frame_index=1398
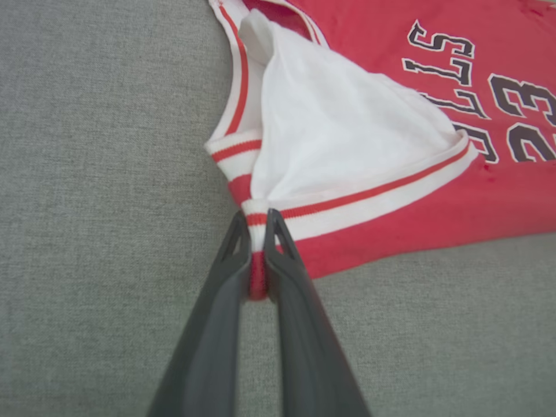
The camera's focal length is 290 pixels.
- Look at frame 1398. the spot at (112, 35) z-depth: 15 cm
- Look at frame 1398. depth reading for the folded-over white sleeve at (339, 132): 15 cm
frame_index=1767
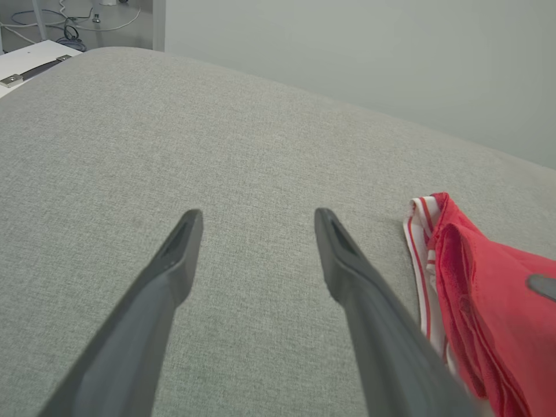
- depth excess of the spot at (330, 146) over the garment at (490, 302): 13 cm
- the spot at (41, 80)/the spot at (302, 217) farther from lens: the spot at (41, 80)
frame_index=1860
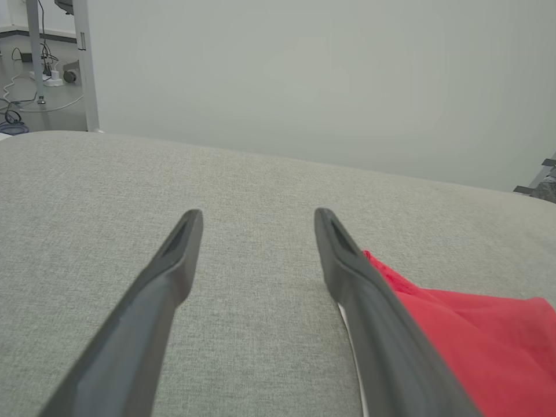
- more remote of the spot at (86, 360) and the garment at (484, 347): the garment at (484, 347)
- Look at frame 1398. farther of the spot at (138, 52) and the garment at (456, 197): the garment at (456, 197)
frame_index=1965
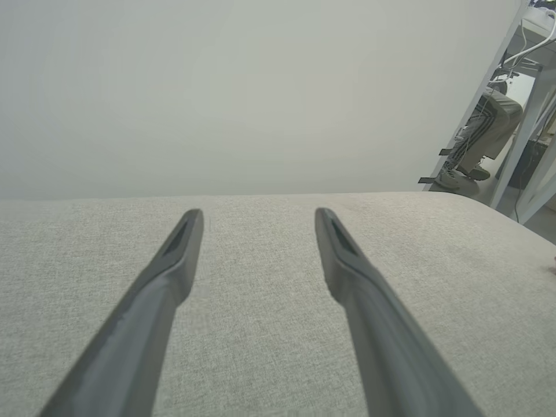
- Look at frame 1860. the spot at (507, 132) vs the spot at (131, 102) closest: the spot at (131, 102)
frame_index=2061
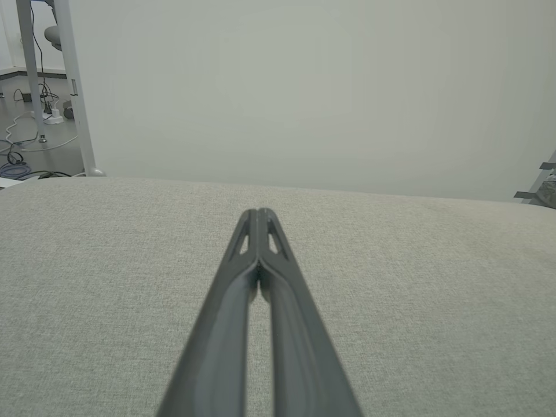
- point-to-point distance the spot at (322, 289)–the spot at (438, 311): 11 cm
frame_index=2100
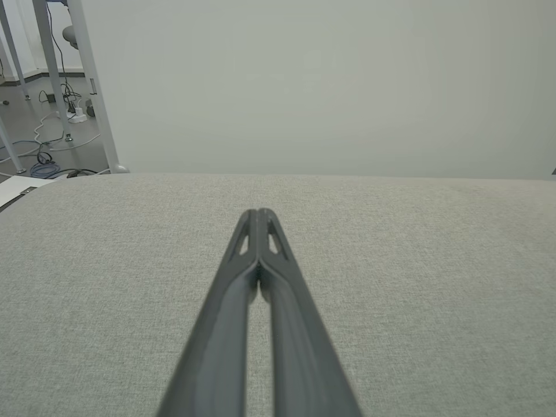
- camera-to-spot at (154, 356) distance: 21 cm
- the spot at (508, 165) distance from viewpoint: 76 cm
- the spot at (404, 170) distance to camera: 75 cm
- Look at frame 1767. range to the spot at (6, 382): 13 cm
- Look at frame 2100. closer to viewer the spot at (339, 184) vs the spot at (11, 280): the spot at (11, 280)
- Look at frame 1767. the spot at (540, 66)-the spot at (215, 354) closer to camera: the spot at (215, 354)
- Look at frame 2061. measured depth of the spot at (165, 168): 68 cm
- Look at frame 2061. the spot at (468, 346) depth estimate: 27 cm
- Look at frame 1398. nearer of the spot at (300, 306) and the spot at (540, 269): the spot at (300, 306)
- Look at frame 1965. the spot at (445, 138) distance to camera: 82 cm
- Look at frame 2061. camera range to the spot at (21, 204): 34 cm
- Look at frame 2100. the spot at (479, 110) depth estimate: 67 cm
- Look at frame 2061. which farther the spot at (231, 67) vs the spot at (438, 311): the spot at (231, 67)
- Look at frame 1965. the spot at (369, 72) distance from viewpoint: 61 cm
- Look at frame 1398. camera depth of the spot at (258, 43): 15 cm
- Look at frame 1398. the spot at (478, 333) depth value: 18 cm
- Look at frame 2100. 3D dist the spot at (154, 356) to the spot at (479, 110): 79 cm
